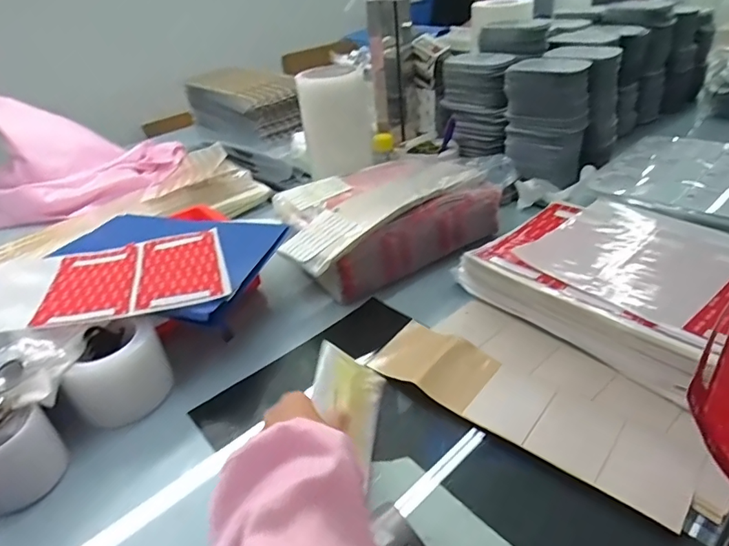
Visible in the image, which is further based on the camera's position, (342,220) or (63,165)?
(63,165)

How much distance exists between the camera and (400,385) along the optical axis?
54.9 cm

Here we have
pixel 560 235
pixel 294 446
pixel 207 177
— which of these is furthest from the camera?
pixel 207 177

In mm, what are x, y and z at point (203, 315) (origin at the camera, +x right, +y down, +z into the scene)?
(-183, 49, 556)

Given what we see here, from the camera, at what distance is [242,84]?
4.541 ft

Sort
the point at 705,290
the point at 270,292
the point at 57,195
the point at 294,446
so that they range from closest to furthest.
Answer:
the point at 294,446, the point at 705,290, the point at 270,292, the point at 57,195

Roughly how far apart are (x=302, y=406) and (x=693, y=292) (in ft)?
1.59

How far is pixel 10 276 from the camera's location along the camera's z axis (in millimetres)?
646

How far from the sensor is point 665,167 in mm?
846

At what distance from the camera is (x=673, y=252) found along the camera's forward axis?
612mm

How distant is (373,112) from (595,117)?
1.452 feet

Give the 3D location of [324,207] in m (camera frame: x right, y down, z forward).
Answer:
(-0.062, -0.101, 0.753)

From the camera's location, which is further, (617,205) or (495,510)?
(617,205)

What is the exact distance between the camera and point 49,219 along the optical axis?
105.4 cm

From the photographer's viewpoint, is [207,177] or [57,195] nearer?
[207,177]

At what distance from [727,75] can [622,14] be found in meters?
0.38

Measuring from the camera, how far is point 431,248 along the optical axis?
737 millimetres

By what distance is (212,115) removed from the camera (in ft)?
4.65

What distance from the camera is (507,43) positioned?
1.09m

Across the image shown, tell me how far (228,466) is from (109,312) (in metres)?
0.30

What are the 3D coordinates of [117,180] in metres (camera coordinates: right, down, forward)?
(-0.559, -0.210, 1.111)

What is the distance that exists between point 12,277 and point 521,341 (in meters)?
0.67

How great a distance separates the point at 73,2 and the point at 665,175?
2.24 meters
